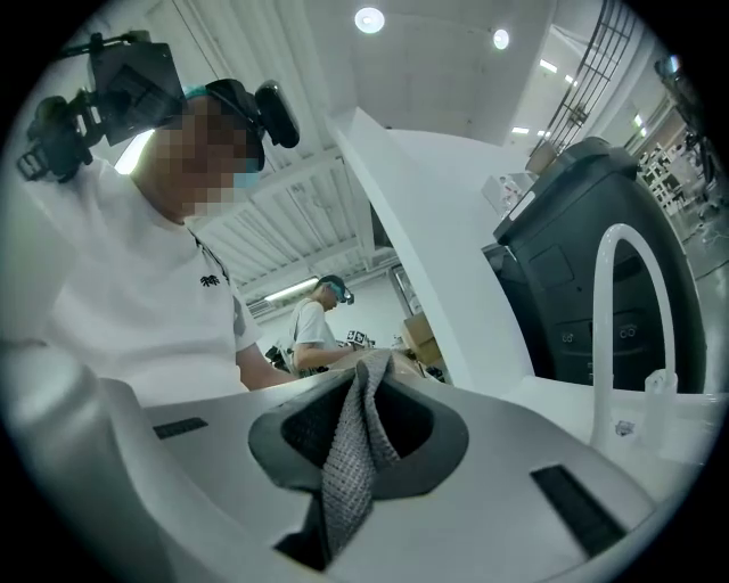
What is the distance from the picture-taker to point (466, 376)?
0.471 meters

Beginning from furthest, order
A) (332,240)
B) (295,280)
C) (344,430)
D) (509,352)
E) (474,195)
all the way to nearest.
(295,280) → (332,240) → (474,195) → (509,352) → (344,430)

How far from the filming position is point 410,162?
689mm

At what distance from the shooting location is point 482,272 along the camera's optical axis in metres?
0.526

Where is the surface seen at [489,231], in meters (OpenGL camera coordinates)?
(1.371, 0.625, -1.593)

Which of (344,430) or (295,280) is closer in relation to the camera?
(344,430)

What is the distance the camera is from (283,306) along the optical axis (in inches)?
149.68

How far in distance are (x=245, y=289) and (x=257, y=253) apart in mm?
1104

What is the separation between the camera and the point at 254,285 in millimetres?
3139

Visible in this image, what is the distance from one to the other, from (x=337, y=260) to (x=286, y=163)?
7.356 ft

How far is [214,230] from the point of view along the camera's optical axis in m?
1.736

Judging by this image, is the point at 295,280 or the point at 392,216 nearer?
the point at 392,216

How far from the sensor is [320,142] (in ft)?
4.471

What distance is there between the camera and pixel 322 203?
6.971 feet

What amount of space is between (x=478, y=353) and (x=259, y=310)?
4335mm

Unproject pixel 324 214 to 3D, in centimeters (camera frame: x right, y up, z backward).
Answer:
(-56.6, 106.2, -232.3)

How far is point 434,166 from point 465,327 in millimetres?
2223

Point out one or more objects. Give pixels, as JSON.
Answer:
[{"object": "grey waffle-weave cloth", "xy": [346, 479]}]
